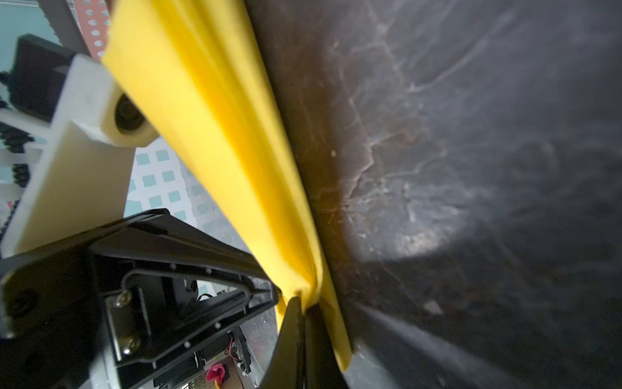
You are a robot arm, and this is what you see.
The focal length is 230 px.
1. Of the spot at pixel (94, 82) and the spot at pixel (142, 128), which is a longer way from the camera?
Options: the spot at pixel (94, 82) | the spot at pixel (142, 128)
the spot at pixel (142, 128)
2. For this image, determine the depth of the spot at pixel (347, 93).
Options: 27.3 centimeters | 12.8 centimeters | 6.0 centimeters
6.0 centimeters
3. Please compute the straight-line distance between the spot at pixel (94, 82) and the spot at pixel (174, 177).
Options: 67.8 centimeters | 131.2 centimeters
67.8 centimeters
